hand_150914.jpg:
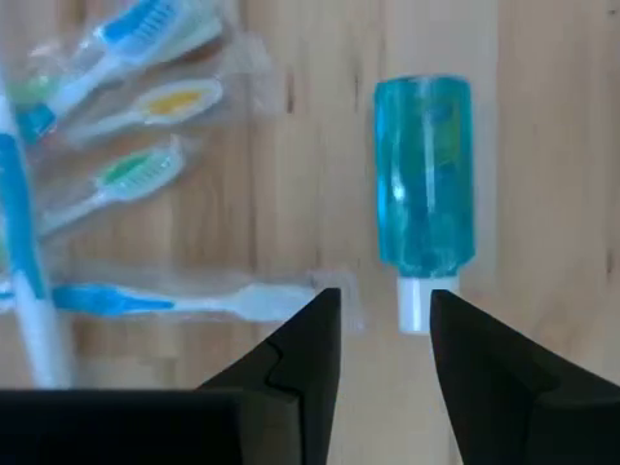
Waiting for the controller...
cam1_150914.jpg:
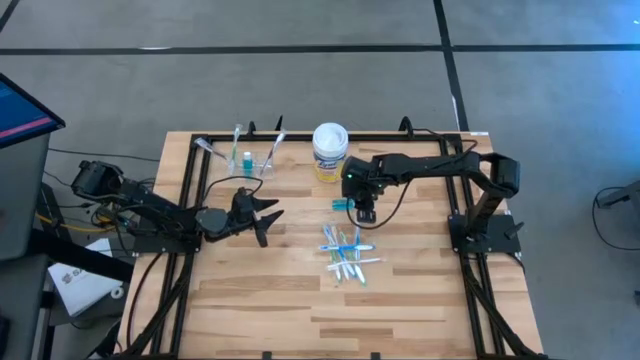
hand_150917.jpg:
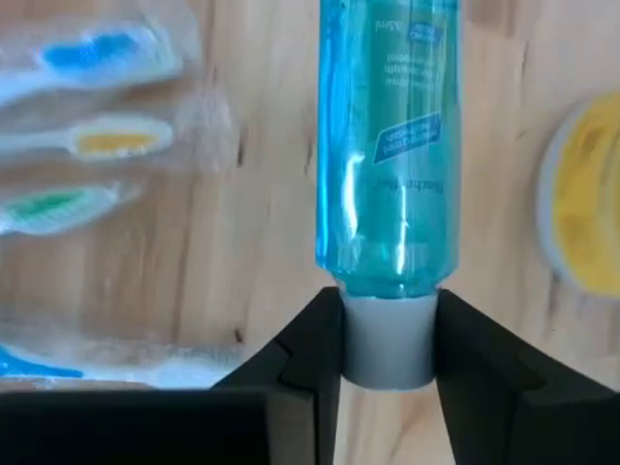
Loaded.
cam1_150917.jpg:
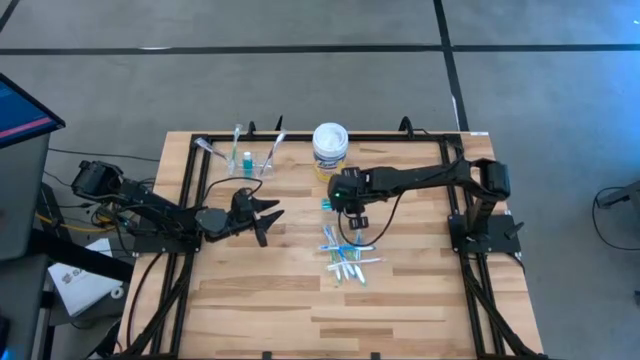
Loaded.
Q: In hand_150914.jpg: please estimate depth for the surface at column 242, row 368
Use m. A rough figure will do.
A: 0.07
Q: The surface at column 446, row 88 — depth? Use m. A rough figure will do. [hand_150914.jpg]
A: 0.14
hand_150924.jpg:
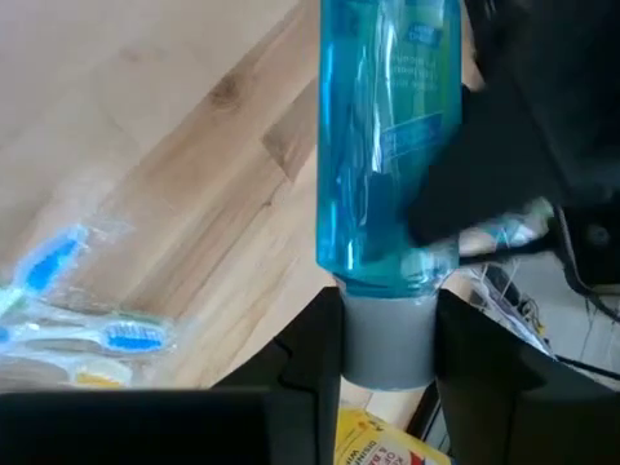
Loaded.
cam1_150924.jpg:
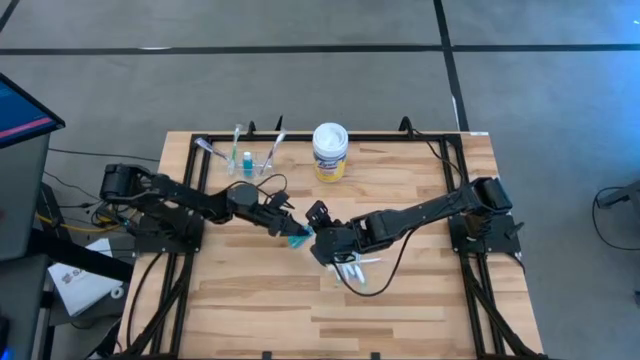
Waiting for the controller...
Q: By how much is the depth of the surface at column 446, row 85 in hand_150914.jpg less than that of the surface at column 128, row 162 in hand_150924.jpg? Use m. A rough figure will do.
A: 0.08
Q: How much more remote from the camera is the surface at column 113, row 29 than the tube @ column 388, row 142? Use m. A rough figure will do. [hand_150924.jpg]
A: 0.12
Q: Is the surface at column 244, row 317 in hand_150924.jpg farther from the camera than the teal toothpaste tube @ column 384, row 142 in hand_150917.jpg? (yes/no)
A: yes
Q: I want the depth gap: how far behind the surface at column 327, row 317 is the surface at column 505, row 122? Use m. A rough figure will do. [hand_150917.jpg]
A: 0.10
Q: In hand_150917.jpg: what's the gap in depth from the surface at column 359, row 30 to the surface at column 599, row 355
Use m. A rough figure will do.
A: 0.13
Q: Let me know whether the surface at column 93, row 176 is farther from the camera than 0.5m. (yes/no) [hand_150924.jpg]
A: no
